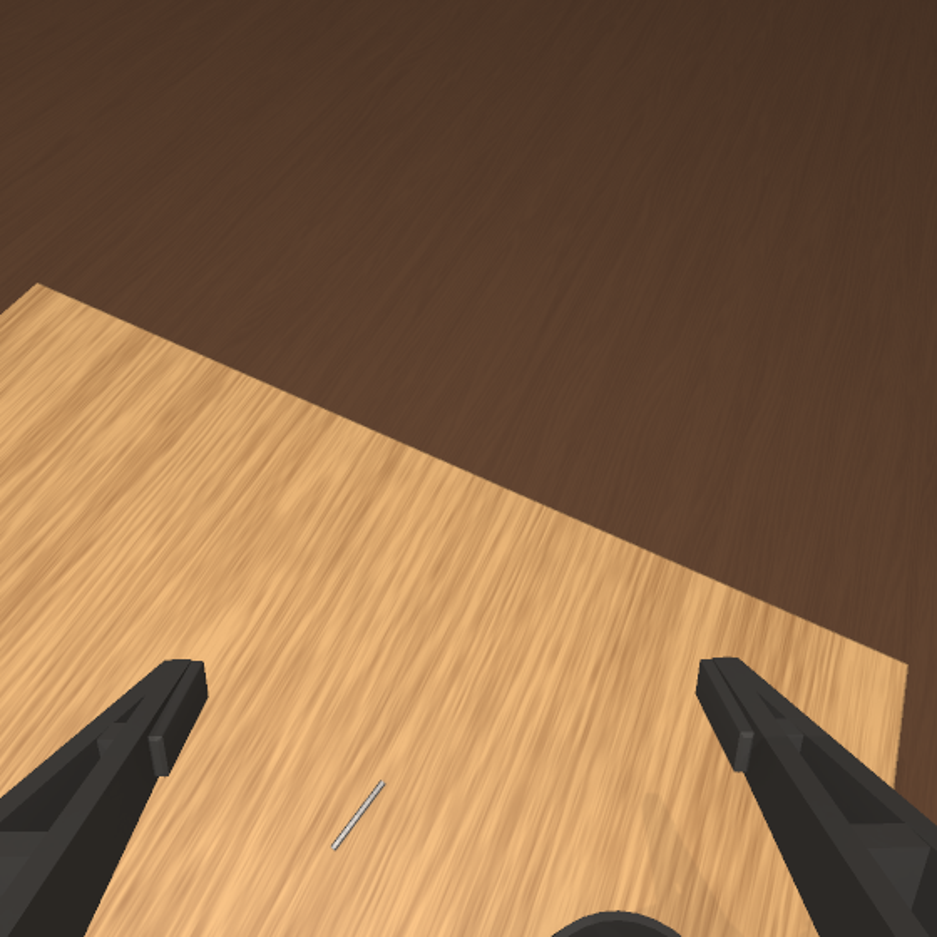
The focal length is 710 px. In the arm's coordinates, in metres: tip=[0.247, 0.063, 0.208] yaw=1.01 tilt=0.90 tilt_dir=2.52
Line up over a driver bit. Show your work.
Driver bit: at (357, 815)
Going straight down, the gripper lands at: (415, 828)
Error right in the picture ≈ -0.029 m
Error up in the picture ≈ 0.005 m
Picture right, in the arm's axes = (cos(yaw), sin(yaw)) = (cos(1.01), sin(1.01)) = (0.532, 0.847)
Picture up, in the arm's axes = (-sin(yaw), cos(yaw)) = (-0.847, 0.532)
Move = error right × picture right + error up × picture up = -0.029 × (0.532, 0.847) + 0.005 × (-0.847, 0.532) = (-0.020, -0.022) m
New position = tip + move = (0.247, 0.063) + (-0.020, -0.022) = (0.227, 0.041) m
Distance to move = √((-0.020)² + (-0.022)²) = 0.030 m
Lined up before moving (within 0.02 m)? 0.030 ≥ 0.02, so no
